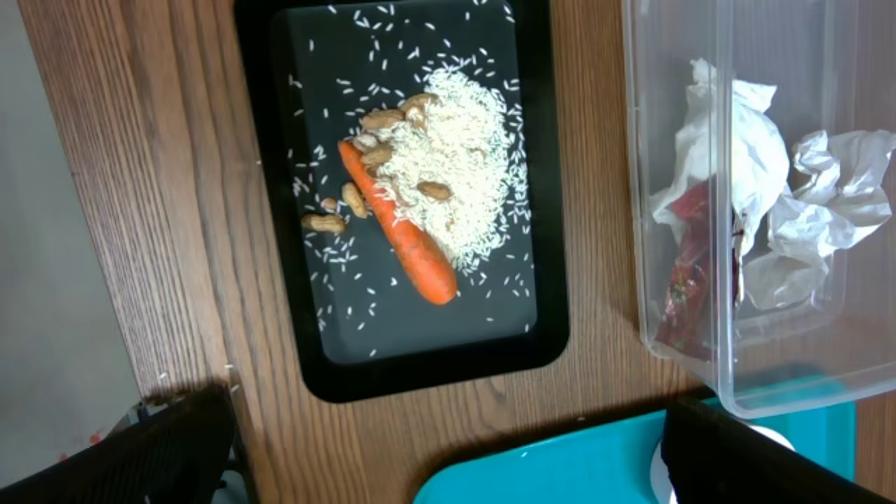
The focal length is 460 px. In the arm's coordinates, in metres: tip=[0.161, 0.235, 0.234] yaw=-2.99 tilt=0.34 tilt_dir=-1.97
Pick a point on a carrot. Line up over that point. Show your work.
Carrot: pixel (427, 268)
Spot straight below the gripper: (388, 246)
Offset right in the image ≈ 0.024 m
Offset up in the image ≈ -0.012 m
Image right, in the arm's axes = (cos(yaw), sin(yaw)) = (cos(-2.99), sin(-2.99)) = (-0.989, -0.151)
Image up, in the arm's axes = (-sin(yaw), cos(yaw)) = (0.151, -0.989)
Move = offset right * image right + offset up * image up = 0.024 * (-0.989, -0.151) + (-0.012) * (0.151, -0.989) = (-0.026, 0.008) m
Target = tip + move = (0.161, 0.235) + (-0.026, 0.008) = (0.135, 0.243) m
Length of the move = sqrt((-0.026)^2 + 0.008^2) = 0.027 m
Lined up before moving (within 0.02 m)? 0.027 >= 0.02, so no
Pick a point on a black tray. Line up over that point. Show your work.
Black tray: pixel (424, 345)
Spot straight below the gripper: (388, 246)
Offset right in the image ≈ 0.026 m
Offset up in the image ≈ -0.077 m
Image right, in the arm's axes = (cos(yaw), sin(yaw)) = (cos(-2.99), sin(-2.99)) = (-0.989, -0.151)
Image up, in the arm's axes = (-sin(yaw), cos(yaw)) = (0.151, -0.989)
Move = offset right * image right + offset up * image up = 0.026 * (-0.989, -0.151) + (-0.077) * (0.151, -0.989) = (-0.037, 0.072) m
Target = tip + move = (0.161, 0.235) + (-0.037, 0.072) = (0.124, 0.307) m
Length of the move = sqrt((-0.037)^2 + 0.072^2) = 0.081 m
Lined up before moving (within 0.02 m)? 0.081 >= 0.02, so no
